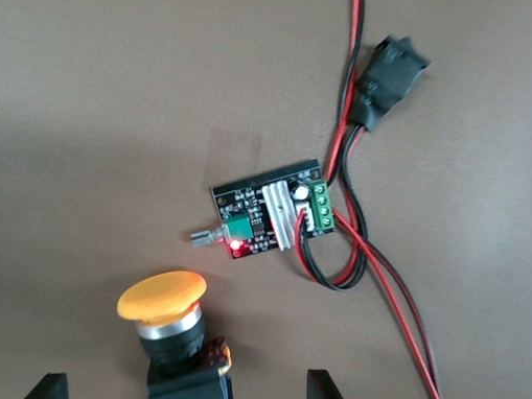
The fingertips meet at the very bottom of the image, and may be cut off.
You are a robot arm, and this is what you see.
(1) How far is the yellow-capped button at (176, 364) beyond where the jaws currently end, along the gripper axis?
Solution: 10 millimeters.
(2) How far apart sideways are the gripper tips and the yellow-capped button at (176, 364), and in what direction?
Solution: Left: 7 millimeters.
